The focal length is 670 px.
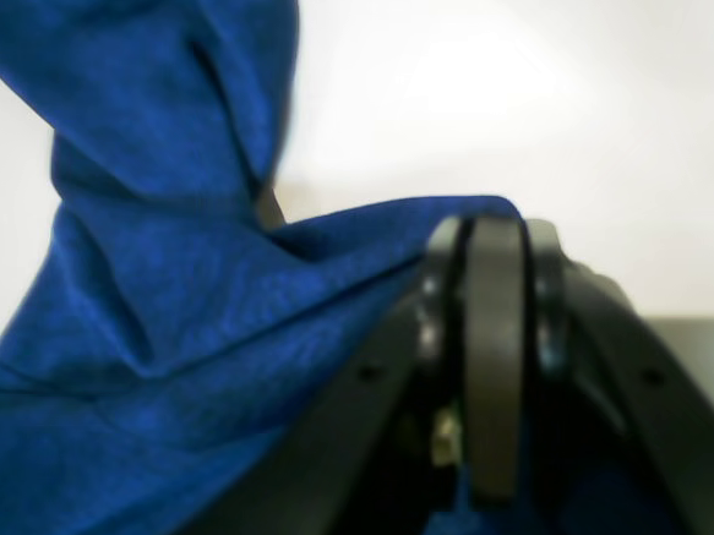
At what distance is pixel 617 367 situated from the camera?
7.9 centimetres

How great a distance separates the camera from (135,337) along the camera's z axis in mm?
162

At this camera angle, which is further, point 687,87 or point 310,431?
point 687,87

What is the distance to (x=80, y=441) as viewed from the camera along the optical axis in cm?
16.6

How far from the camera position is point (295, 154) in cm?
19.7

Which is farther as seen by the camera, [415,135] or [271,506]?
[415,135]

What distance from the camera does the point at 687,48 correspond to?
16.0 cm

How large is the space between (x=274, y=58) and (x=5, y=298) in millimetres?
119

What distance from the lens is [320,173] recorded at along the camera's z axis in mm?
195

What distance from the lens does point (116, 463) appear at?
0.163m

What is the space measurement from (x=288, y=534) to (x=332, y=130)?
14.5 centimetres

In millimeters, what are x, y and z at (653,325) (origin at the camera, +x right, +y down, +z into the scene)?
(77, 15, 164)

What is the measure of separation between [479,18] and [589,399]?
0.415 feet

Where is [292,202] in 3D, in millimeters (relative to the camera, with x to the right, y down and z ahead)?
(-16, -18, 198)

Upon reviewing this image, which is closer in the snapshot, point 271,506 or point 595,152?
point 271,506

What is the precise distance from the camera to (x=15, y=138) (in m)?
0.227

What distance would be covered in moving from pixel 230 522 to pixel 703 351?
0.454ft

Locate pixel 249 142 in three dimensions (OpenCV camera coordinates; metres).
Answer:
(-0.023, -0.028, 0.168)

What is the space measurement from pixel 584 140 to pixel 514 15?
3.7 cm

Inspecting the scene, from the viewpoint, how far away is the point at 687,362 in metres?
0.161
